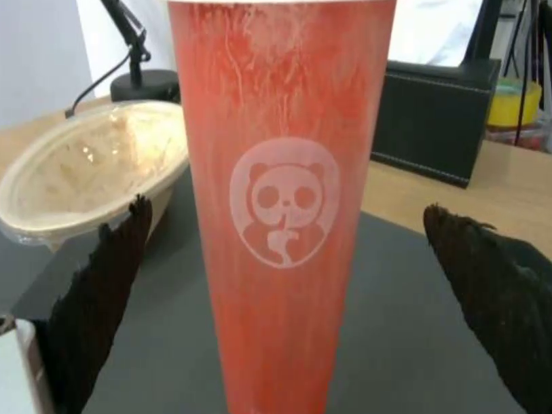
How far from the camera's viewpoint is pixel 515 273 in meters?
0.086

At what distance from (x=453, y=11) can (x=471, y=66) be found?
5.7cm

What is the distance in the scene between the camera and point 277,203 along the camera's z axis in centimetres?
10.2

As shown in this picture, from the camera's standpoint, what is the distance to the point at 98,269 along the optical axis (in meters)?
0.085

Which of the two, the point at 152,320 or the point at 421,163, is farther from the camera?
the point at 421,163

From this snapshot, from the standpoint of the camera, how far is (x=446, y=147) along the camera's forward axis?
0.399m

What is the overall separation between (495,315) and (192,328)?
19.2cm

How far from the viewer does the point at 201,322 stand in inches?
9.43

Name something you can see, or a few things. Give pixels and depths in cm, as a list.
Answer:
- cup [282,225]: 10.6 cm

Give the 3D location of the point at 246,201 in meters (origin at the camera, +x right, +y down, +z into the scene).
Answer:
(-0.009, -0.001, 0.104)

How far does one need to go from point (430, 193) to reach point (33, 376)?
1.310 ft

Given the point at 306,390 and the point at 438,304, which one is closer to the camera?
the point at 306,390

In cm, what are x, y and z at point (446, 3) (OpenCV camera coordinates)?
(21.4, -19.3, 42.3)

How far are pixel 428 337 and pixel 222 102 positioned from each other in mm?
209

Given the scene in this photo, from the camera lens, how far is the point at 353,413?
19.5 centimetres

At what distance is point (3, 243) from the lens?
0.297 m

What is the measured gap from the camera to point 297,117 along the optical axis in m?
0.090

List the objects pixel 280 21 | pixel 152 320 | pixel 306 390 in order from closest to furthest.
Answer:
pixel 280 21, pixel 306 390, pixel 152 320
